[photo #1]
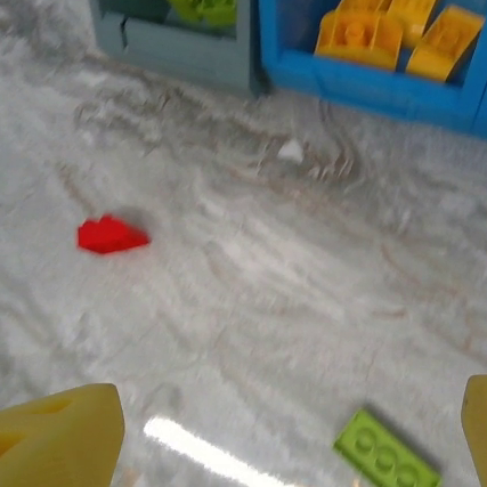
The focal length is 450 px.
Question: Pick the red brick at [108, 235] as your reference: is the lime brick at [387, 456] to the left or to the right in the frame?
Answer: right

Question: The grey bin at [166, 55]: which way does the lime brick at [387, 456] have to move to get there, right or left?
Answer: left

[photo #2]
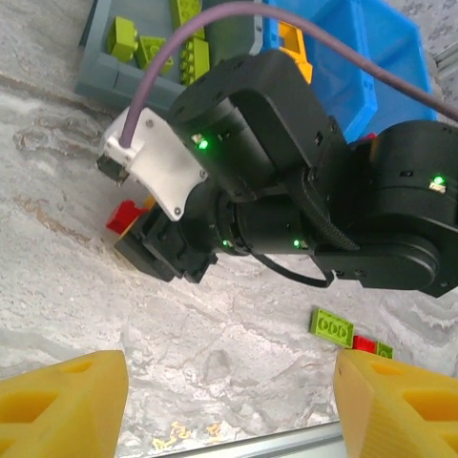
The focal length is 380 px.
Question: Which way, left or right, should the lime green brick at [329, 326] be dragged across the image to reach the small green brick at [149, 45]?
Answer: left

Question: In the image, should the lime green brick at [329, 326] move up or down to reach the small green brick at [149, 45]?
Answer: up

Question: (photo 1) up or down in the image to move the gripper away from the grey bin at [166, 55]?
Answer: down

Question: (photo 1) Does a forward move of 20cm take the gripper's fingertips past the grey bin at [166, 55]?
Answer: no

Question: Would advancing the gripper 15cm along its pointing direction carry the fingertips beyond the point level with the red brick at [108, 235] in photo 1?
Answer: no

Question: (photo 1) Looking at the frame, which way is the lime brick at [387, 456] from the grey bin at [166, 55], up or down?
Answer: down

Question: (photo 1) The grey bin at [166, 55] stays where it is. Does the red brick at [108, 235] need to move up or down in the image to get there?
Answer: up

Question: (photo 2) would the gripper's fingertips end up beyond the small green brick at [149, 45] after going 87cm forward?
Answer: yes

